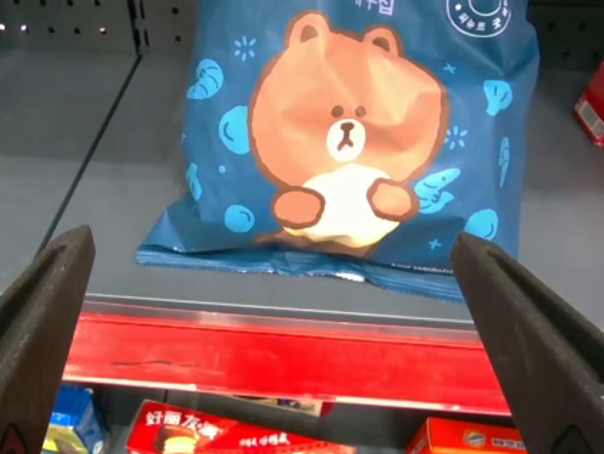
Is the breadth of the bear at pixel (x=348, y=121) smaller than 0.1 m? Reply YES or NO.
YES

Judging from the image, how far is the blue bear-print snack bag at pixel (x=361, y=95) from the bear at pixel (x=348, y=121)? Round it. Reply in plain English.
Just about 0.01 m.

At what distance from the camera does the bear at pixel (x=348, y=121) appear? Round it. Reply in plain English.
Around 0.17 m.

